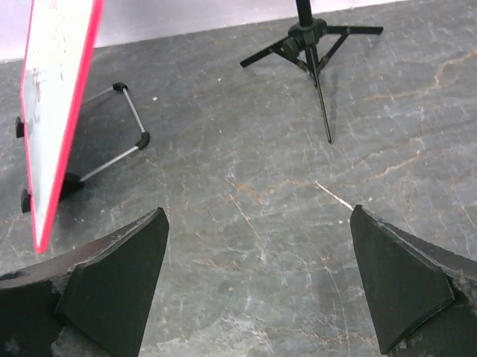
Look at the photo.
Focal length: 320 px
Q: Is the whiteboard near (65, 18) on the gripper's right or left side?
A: Left
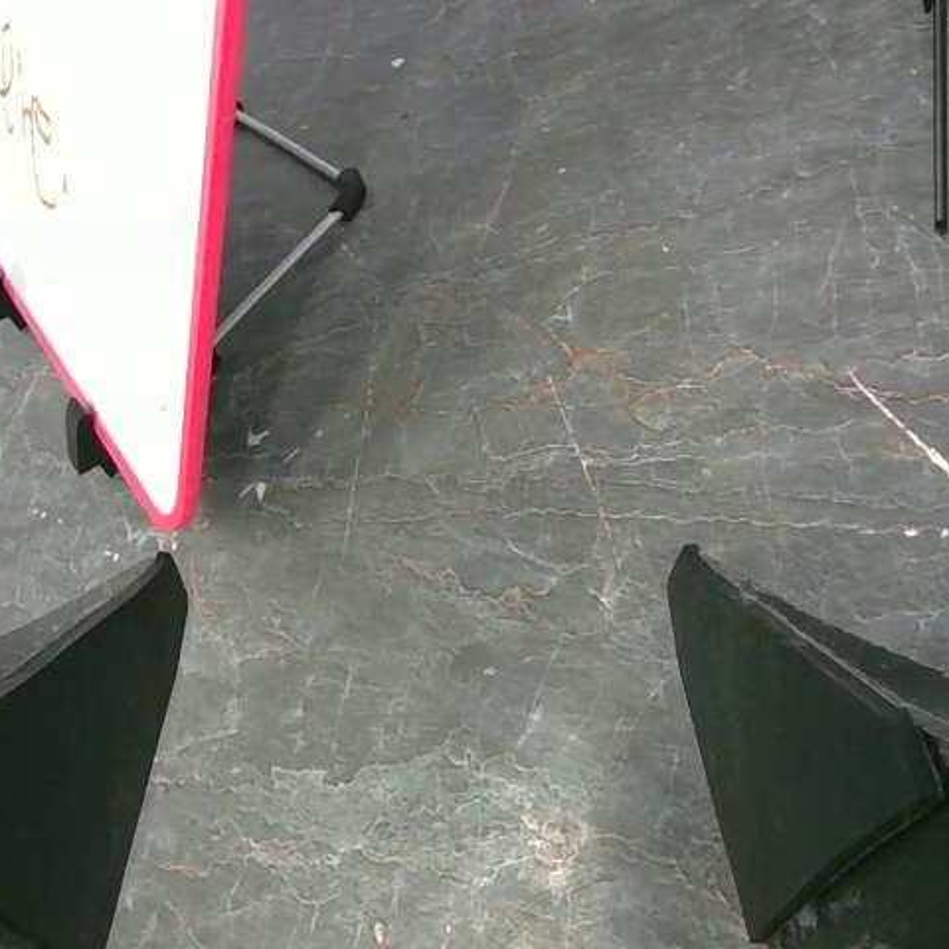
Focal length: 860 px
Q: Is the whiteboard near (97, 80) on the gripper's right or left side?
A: Left
